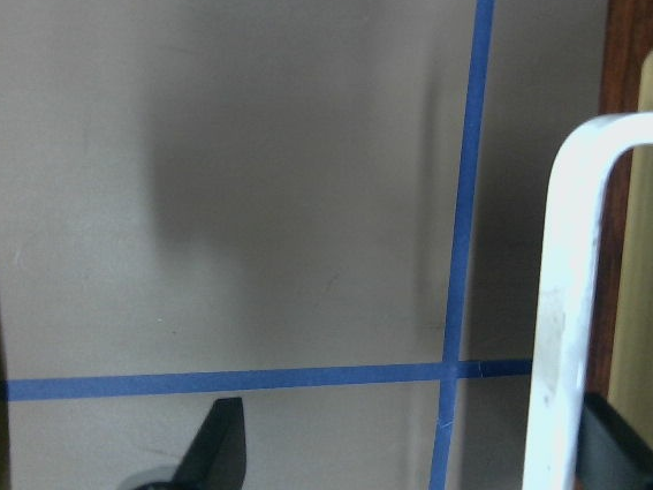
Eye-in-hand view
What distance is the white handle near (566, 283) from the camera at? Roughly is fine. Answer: ~13 cm
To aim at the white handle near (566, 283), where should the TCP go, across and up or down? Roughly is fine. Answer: 4 cm right and 4 cm up
